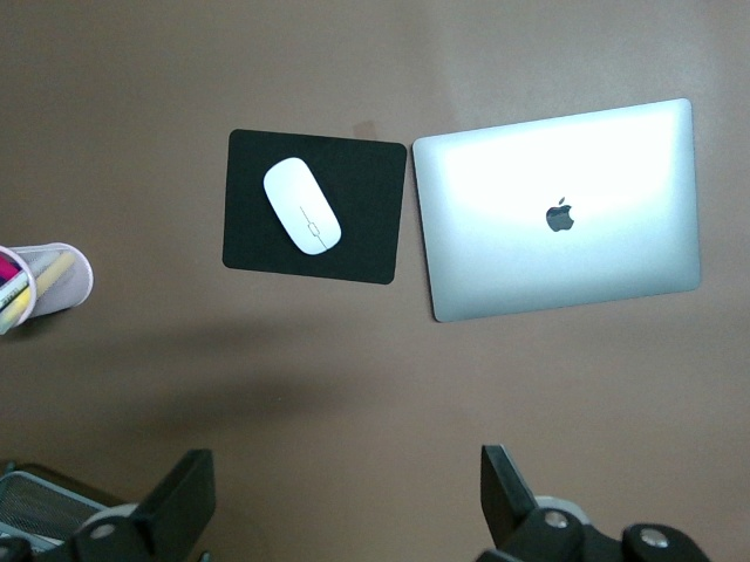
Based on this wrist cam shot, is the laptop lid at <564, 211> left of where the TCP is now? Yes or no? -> no
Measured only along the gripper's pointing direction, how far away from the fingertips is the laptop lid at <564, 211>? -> 0.355 metres
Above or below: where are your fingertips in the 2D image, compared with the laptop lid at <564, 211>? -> below
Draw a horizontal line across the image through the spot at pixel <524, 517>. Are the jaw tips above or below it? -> above
